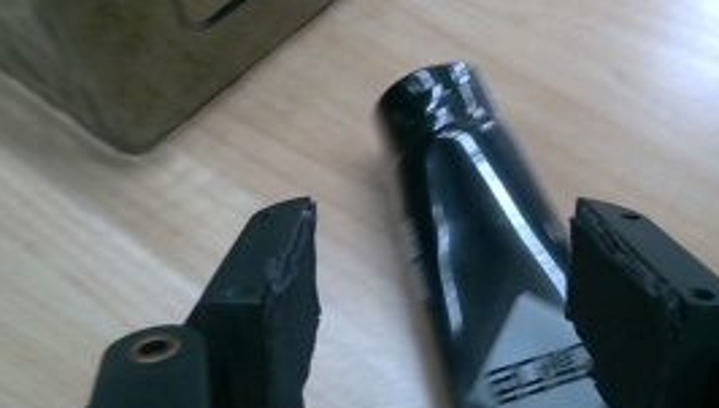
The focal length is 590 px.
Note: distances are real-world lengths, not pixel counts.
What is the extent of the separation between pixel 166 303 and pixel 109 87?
0.214ft

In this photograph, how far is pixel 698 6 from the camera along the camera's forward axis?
241 millimetres

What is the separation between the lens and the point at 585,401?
0.446 feet

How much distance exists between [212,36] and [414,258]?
3.95 inches

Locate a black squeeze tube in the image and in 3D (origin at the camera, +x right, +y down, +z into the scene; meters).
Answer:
[458, 158], at (0.027, -0.013, 0.160)

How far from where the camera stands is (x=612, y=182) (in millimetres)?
195

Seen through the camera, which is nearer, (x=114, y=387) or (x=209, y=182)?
(x=114, y=387)

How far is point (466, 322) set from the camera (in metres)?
0.145

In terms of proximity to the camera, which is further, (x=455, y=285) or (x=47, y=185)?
(x=47, y=185)

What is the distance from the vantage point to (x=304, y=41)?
0.768 feet

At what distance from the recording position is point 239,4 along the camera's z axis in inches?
7.74

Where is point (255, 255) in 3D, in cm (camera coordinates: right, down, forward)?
(-1.4, 0.7, 8.3)

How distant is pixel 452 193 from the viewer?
157 mm

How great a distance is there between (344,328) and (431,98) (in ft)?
0.232

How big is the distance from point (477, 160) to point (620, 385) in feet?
0.284

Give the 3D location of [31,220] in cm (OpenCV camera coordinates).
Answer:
(-10.5, 0.5, 19.3)

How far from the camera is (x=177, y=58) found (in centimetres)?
18.7

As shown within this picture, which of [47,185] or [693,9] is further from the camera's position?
[693,9]

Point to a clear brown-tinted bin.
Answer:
[93, 36]
